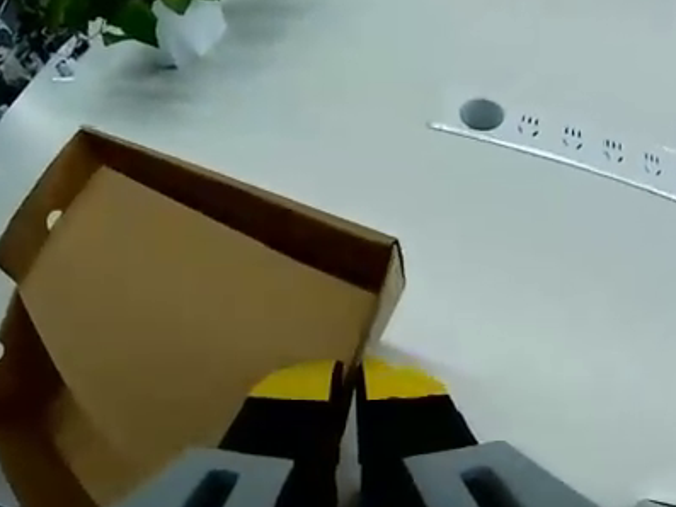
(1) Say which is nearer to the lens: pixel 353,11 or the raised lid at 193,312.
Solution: raised lid at 193,312
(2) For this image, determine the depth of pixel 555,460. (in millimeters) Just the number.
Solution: 168
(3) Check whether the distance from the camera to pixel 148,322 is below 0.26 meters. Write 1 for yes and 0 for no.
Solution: 1
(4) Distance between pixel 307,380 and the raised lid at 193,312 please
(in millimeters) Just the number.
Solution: 100
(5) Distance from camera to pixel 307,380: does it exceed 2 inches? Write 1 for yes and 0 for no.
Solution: 1
